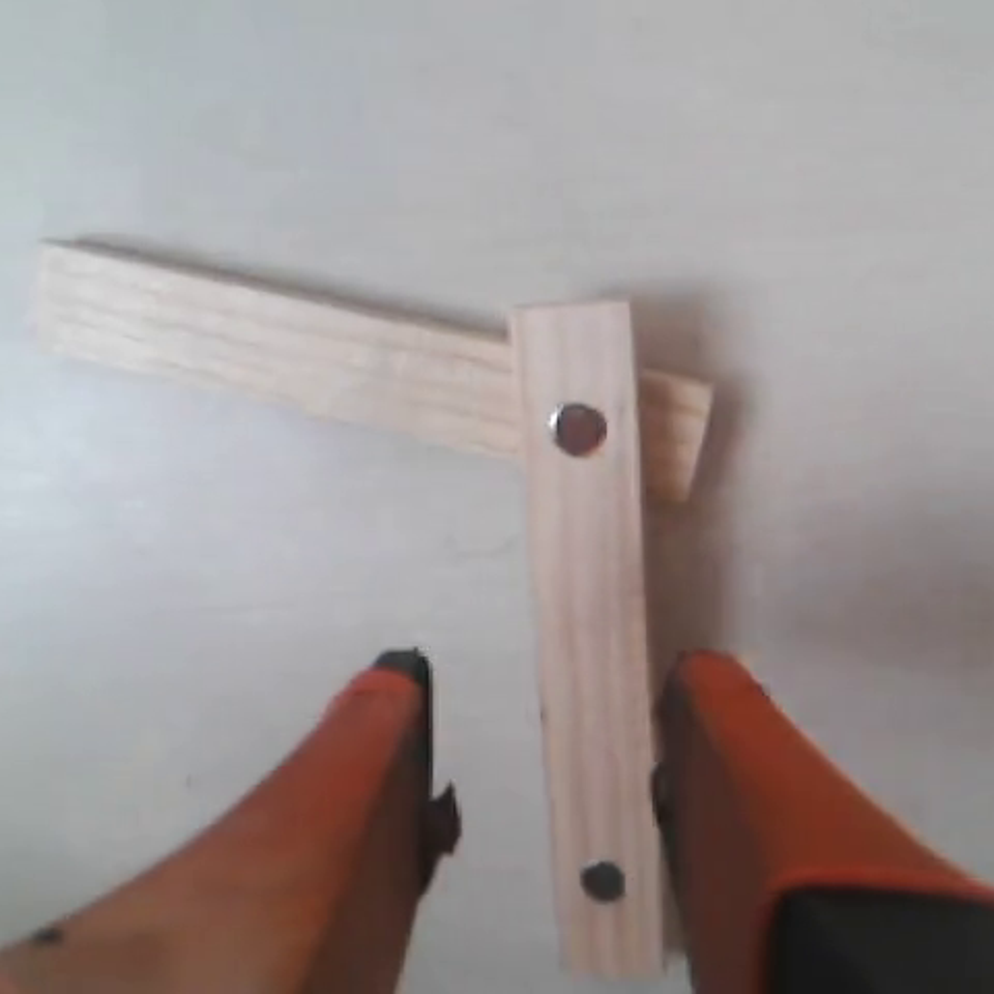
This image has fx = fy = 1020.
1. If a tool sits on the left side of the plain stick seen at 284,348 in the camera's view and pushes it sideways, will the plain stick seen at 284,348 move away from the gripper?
No
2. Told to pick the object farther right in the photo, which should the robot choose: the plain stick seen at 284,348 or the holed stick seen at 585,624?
The holed stick
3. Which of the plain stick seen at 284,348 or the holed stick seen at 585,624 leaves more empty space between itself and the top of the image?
The holed stick
